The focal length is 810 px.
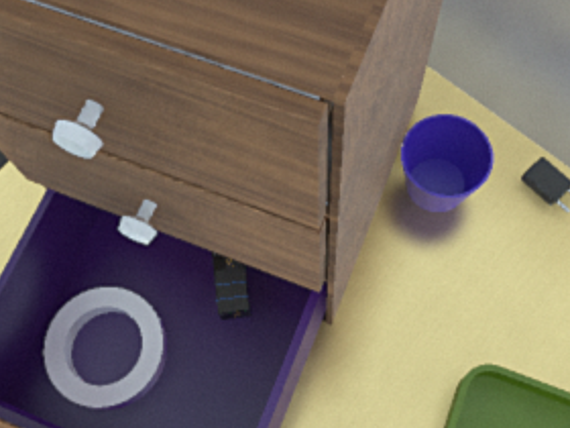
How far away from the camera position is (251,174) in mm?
460

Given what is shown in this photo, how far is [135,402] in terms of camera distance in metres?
0.79

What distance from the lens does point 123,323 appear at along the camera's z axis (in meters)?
0.82

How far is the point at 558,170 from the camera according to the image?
2.766 feet

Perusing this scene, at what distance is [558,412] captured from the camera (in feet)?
2.55

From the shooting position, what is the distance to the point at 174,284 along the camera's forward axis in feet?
2.72
